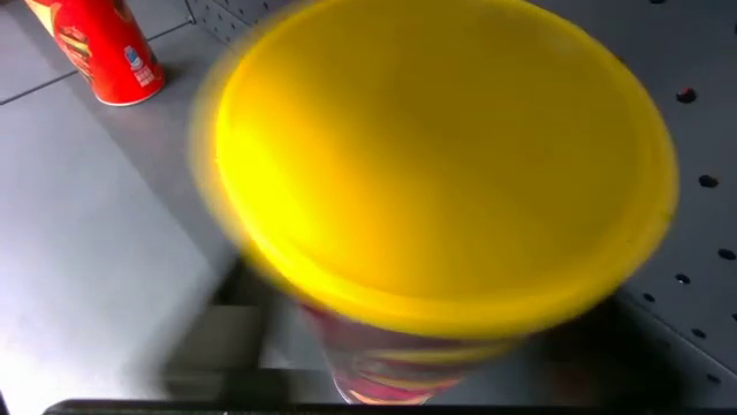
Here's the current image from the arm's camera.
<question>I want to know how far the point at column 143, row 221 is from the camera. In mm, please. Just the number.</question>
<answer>289</answer>
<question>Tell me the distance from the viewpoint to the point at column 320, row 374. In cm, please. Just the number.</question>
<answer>22.4</answer>
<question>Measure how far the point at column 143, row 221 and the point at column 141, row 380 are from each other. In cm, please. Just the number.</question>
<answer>11.9</answer>
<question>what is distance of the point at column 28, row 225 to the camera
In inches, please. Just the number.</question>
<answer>11.3</answer>
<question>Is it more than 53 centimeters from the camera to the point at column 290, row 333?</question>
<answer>No</answer>
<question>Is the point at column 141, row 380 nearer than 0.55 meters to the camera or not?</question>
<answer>Yes</answer>
